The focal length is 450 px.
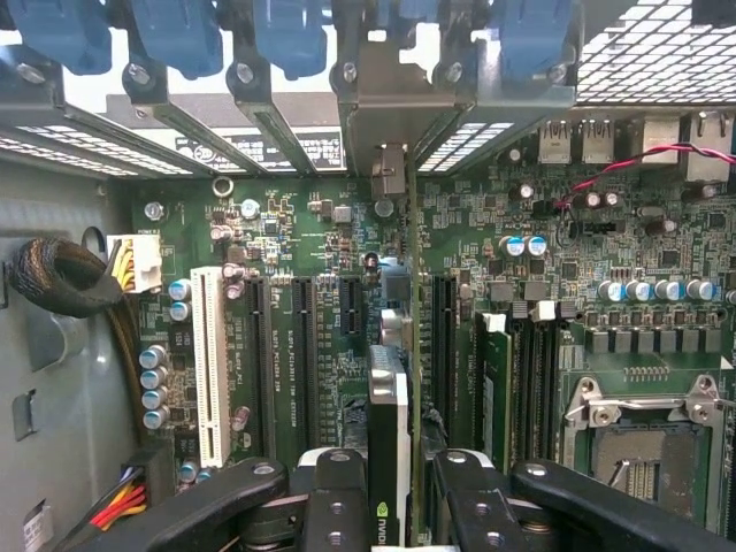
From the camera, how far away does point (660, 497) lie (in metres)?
0.21

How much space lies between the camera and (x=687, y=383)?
209mm

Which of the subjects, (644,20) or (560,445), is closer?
(644,20)

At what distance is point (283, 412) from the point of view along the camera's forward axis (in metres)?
0.20

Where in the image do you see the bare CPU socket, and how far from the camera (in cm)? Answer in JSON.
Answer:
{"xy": [644, 443], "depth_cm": 20.9}

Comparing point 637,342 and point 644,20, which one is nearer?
point 644,20

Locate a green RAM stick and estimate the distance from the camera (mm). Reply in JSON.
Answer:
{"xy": [495, 385], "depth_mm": 186}

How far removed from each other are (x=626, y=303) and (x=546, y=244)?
4.6cm

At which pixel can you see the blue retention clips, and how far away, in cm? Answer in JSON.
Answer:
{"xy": [288, 29], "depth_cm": 7.6}

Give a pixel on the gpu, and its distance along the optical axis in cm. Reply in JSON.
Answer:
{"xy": [389, 424], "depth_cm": 13.4}

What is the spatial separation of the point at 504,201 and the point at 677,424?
0.437ft

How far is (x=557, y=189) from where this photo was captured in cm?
19.9

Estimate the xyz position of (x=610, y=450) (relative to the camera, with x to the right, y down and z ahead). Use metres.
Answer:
(0.113, 0.079, 0.209)

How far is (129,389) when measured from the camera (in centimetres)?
20.1

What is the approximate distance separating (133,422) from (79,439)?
35 mm

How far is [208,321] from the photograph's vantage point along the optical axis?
190 millimetres

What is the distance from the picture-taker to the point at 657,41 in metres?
0.11

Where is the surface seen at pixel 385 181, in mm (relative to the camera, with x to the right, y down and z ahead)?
(5, -28, 128)

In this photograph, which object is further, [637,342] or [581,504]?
[637,342]

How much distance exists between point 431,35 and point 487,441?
16.8 centimetres

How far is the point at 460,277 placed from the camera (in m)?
0.20
